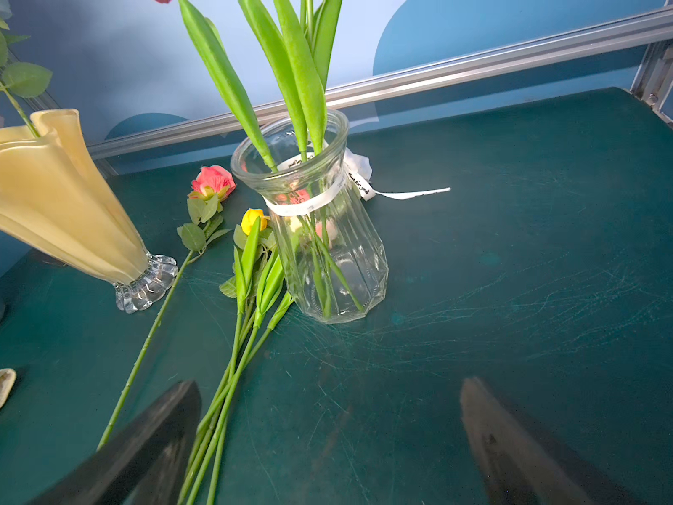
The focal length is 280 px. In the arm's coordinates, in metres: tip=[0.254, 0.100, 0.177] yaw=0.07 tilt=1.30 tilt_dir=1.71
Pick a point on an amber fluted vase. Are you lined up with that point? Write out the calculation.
Amber fluted vase: at (28, 184)
Where the gripper would land if lowered straight down: (388, 492)
Gap right in the image ≈ -0.289 m
Gap up in the image ≈ 0.196 m
Image right, in the arm's axes = (cos(yaw), sin(yaw)) = (cos(0.07), sin(0.07)) = (0.998, 0.070)
Image up, in the arm's axes = (-sin(yaw), cos(yaw)) = (-0.070, 0.998)
Move = gap right × image right + gap up × image up = -0.289 × (0.998, 0.070) + 0.196 × (-0.070, 0.998) = (-0.302, 0.175) m
Goal = tip + move = (0.254, 0.100) + (-0.302, 0.175) = (-0.048, 0.275) m
Length of the move = √((-0.302)² + 0.175²) = 0.349 m
Lined up (within 0.02 m)? 0.349 ≥ 0.02, so no
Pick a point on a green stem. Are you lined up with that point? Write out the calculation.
Green stem: at (157, 321)
Where the gripper would land if lowered straight down: (388, 492)
Gap right in the image ≈ -0.279 m
Gap up in the image ≈ 0.173 m
Image right, in the arm's axes = (cos(yaw), sin(yaw)) = (cos(0.07), sin(0.07)) = (0.998, 0.070)
Image up, in the arm's axes = (-sin(yaw), cos(yaw)) = (-0.070, 0.998)
Move = gap right × image right + gap up × image up = -0.279 × (0.998, 0.070) + 0.173 × (-0.070, 0.998) = (-0.291, 0.153) m
Goal = tip + move = (0.254, 0.100) + (-0.291, 0.153) = (-0.037, 0.253) m
Length of the move = √((-0.291)² + 0.153²) = 0.329 m
Lined up (within 0.02 m)? 0.329 ≥ 0.02, so no
